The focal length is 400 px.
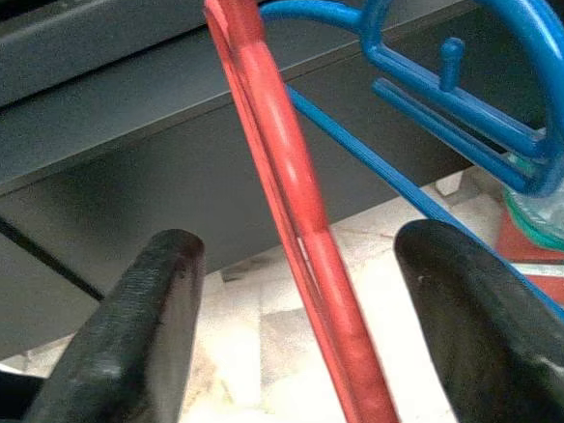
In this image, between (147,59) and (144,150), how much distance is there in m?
0.137

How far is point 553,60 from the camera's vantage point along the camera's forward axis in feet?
0.267

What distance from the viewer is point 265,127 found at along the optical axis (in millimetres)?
74

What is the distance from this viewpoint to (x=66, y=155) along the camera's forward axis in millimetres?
402

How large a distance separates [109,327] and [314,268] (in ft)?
0.119

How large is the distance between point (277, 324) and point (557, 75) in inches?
29.71

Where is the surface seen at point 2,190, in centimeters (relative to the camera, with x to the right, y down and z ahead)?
(-29.6, -2.2, 40.8)

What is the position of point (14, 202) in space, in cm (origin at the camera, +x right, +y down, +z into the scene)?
(-29.5, -1.0, 42.6)

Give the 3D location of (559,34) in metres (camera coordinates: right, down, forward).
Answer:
(0.057, -0.036, 0.080)

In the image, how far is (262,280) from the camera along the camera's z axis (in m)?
0.848

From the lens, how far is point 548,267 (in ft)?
1.883

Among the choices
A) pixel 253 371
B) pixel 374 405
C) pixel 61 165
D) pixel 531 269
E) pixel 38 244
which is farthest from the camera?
pixel 253 371

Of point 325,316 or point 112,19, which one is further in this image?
point 112,19

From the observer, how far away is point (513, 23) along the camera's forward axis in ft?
0.273

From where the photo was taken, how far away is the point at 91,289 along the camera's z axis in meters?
0.574

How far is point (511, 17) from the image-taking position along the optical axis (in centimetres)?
8.3

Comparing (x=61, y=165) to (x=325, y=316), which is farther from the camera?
(x=61, y=165)

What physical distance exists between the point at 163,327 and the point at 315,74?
0.374 m

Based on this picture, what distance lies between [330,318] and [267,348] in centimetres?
73.7

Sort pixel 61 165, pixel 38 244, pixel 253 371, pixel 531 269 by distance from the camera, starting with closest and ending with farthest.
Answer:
1. pixel 61 165
2. pixel 38 244
3. pixel 531 269
4. pixel 253 371

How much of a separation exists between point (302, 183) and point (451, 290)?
0.119ft

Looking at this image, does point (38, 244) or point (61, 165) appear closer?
point (61, 165)

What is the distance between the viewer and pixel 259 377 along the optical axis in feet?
2.424
